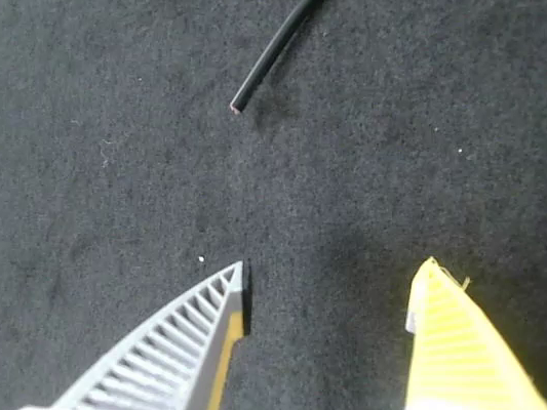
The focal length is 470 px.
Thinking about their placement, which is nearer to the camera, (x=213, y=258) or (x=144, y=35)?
(x=213, y=258)

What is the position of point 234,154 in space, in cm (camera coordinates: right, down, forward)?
(-1.4, -1.8, 16.8)

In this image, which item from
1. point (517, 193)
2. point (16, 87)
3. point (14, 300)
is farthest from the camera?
point (16, 87)

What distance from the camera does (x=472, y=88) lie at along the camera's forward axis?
0.138m

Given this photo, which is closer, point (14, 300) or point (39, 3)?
point (14, 300)

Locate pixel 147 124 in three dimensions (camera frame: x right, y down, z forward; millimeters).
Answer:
(-51, -32, 187)

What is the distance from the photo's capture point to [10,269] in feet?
0.679

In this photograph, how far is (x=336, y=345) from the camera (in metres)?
0.143

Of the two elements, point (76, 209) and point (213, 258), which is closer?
point (213, 258)

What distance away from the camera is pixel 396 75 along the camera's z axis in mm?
148

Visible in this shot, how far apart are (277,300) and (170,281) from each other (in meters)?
0.043

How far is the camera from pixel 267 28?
171 millimetres

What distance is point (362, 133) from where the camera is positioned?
15.0 cm

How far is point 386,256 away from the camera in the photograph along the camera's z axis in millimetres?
141

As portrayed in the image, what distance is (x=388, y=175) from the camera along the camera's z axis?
0.474ft

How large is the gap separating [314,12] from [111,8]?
0.317 feet

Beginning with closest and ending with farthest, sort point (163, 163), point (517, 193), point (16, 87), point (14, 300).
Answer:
point (517, 193) < point (163, 163) < point (14, 300) < point (16, 87)

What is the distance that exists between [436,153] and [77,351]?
0.500 ft

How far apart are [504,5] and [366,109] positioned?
48 millimetres

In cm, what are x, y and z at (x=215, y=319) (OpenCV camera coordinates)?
(-1.3, 2.5, 10.4)

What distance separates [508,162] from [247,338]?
3.79 inches

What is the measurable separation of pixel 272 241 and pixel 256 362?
0.040 metres

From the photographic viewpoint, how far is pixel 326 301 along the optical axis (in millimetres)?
147
